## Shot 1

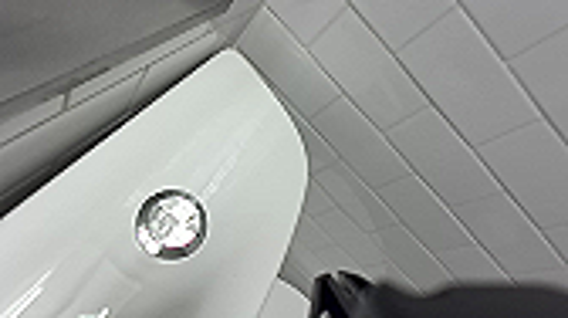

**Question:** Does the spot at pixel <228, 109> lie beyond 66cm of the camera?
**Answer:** no

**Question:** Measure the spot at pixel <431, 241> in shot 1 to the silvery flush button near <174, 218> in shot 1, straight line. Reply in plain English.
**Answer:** Straight line: 41.1cm.

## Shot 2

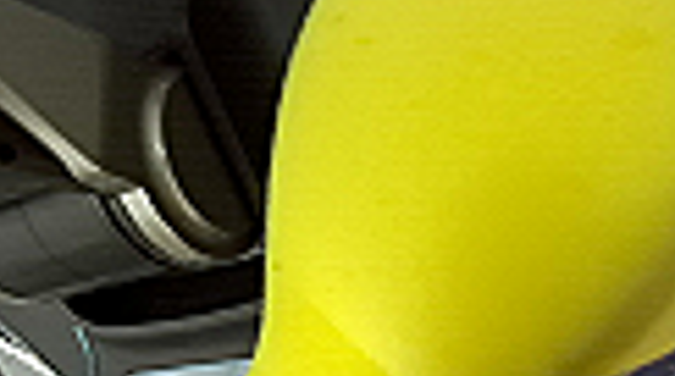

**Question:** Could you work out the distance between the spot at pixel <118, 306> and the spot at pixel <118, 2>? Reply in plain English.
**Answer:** The distance is about 23.0cm.

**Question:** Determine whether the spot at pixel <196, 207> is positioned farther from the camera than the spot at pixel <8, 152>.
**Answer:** yes

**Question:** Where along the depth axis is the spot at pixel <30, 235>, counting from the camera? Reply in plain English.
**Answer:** That's 28.4cm.

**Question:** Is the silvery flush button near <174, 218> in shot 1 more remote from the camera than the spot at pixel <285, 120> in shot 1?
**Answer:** no

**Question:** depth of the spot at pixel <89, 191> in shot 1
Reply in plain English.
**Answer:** The depth is 22.3cm.

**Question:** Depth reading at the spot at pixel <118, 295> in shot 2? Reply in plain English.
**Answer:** The depth is 39.7cm.

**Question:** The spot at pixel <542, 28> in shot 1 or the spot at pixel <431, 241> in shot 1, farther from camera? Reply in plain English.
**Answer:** That's the spot at pixel <431, 241> in shot 1.

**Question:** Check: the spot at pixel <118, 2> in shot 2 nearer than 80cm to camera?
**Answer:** yes

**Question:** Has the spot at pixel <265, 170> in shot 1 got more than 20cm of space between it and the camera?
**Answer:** yes

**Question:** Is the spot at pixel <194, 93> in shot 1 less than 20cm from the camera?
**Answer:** no

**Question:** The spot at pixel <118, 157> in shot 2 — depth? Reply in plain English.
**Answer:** I'd say 24.6cm.

